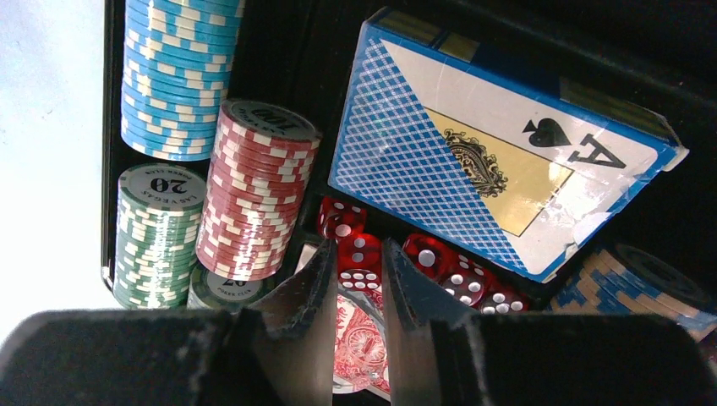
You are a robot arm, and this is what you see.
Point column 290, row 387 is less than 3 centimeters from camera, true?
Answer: nope
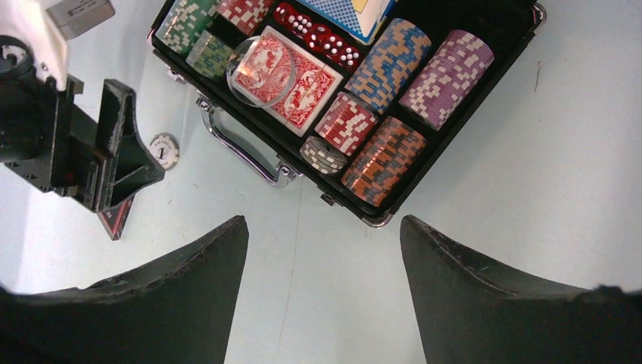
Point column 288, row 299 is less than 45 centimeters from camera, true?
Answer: yep
